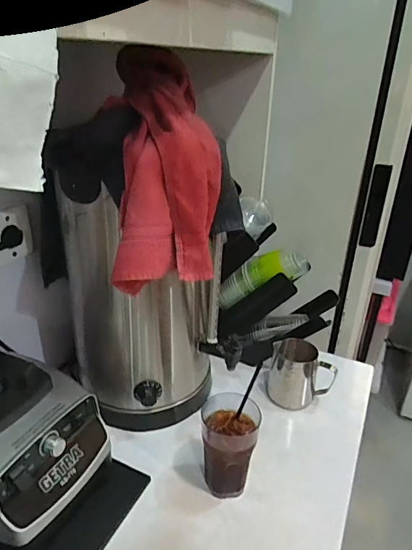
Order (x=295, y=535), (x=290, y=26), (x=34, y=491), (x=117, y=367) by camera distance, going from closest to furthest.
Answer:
(x=34, y=491)
(x=295, y=535)
(x=117, y=367)
(x=290, y=26)

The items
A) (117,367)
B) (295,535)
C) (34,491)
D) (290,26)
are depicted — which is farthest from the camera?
(290,26)

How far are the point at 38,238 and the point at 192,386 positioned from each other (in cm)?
39.3

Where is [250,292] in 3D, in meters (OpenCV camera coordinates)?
(0.090, 0.034, 0.847)

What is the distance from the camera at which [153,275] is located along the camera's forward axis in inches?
20.96

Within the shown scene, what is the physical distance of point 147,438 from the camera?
0.748m

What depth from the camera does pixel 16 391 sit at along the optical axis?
569 millimetres

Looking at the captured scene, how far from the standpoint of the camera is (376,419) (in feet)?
6.635

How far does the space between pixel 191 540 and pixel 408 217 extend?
1310 millimetres

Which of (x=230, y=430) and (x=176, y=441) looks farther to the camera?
(x=176, y=441)

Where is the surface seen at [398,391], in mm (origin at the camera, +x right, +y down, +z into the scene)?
(980, 594, 2135)

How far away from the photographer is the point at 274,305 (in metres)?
0.822

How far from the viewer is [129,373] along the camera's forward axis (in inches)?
29.40

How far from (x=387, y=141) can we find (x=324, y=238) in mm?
245

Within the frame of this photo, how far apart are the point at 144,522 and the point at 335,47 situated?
920 millimetres

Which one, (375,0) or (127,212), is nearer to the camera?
(127,212)

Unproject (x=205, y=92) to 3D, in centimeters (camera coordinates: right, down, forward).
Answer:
(-0.1, -35.2, 81.0)

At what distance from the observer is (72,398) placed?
1.921 feet

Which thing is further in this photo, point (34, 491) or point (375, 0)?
point (375, 0)

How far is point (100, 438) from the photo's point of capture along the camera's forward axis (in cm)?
60.5

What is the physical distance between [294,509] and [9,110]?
65.7 centimetres

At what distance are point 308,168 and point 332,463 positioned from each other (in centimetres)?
61.5

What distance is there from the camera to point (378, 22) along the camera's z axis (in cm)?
76.6
